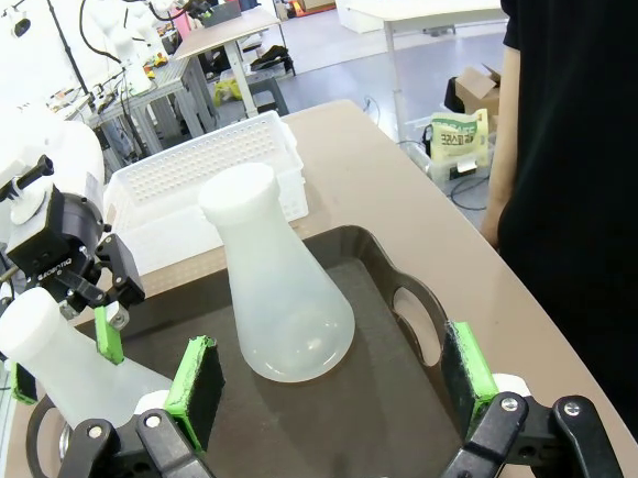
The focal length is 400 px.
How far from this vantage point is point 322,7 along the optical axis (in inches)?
233.21

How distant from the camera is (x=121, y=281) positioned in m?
0.261

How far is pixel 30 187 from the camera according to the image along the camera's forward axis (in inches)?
10.47

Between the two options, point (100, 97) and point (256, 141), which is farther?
point (100, 97)

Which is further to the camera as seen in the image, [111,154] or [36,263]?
[111,154]

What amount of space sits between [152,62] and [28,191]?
261.4cm

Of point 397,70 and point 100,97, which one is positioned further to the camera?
point 100,97

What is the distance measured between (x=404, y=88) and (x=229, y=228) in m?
3.235

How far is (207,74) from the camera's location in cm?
404.3

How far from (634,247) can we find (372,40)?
479.0 cm

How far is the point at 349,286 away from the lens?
1.272 feet

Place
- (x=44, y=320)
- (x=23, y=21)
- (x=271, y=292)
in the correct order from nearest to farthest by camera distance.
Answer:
(x=44, y=320) < (x=271, y=292) < (x=23, y=21)

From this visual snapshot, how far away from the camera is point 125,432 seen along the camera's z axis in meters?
0.089

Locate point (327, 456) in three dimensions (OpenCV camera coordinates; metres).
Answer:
(0.006, 0.160, 0.263)

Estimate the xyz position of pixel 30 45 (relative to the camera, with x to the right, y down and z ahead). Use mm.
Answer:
(-1845, -1251, 1839)

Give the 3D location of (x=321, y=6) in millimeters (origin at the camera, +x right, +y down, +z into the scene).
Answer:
(34, -3912, 5893)

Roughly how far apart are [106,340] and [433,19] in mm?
1694

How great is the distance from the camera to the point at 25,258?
261 mm

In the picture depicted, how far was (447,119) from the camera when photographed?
1751 mm

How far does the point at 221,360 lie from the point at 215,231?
0.573 feet

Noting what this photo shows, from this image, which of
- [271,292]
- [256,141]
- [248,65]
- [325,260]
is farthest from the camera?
[248,65]

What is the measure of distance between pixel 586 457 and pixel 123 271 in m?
0.285

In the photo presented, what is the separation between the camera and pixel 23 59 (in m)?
1.867
